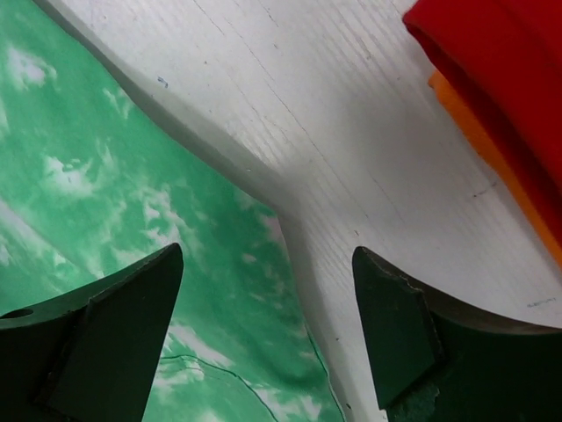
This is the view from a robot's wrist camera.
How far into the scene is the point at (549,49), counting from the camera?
About 3.0in.
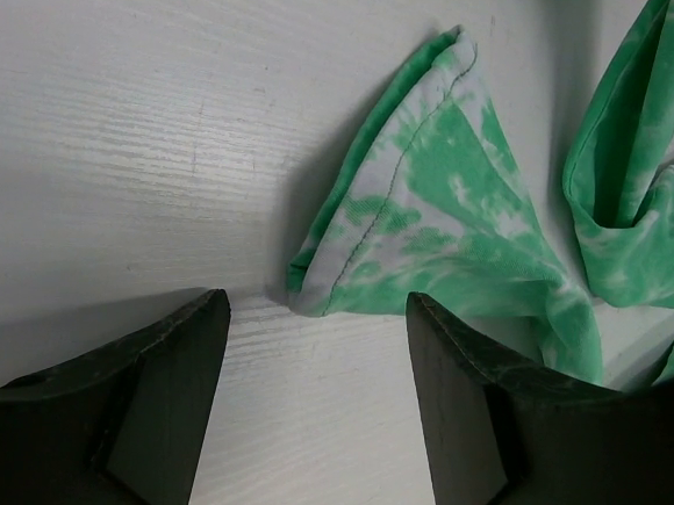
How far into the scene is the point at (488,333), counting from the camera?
About 10.1in.
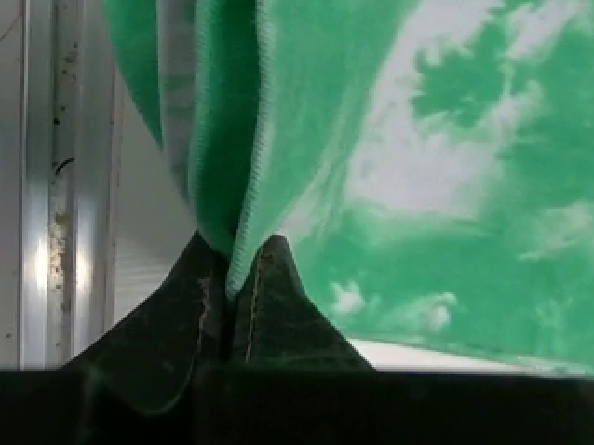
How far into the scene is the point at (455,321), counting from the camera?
About 12.3in.
